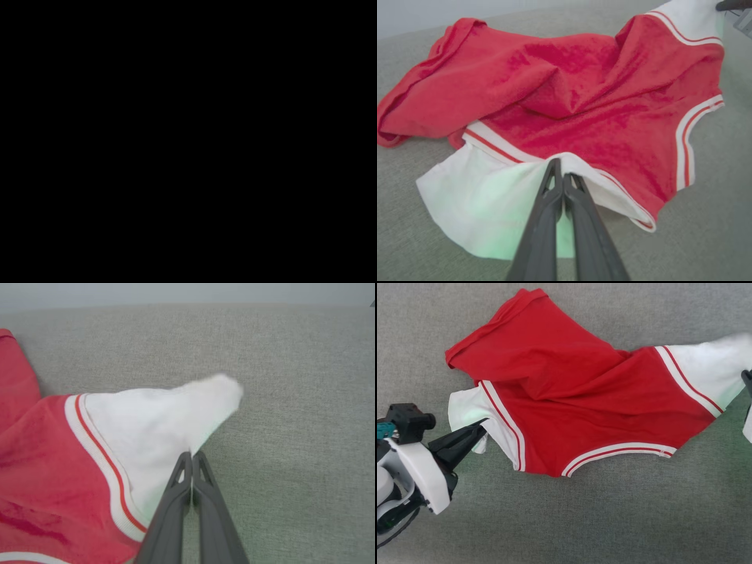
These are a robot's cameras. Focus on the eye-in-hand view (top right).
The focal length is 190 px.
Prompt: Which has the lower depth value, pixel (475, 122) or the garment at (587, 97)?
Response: pixel (475, 122)

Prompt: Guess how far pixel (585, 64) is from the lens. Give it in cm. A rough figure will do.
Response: 21 cm

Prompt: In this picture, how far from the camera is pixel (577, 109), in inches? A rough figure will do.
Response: 7 in

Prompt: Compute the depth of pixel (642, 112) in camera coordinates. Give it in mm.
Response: 208 mm

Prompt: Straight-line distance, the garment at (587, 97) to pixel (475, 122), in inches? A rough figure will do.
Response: 4 in

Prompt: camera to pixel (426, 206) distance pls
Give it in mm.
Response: 142 mm

